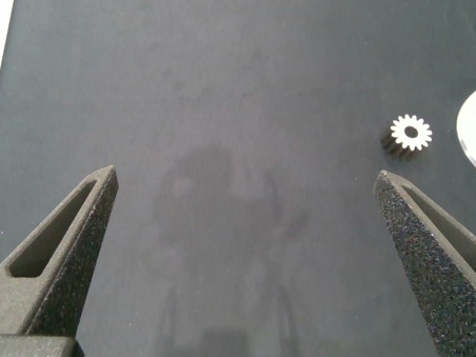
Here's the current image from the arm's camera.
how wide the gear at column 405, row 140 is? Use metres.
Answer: approximately 0.040 m
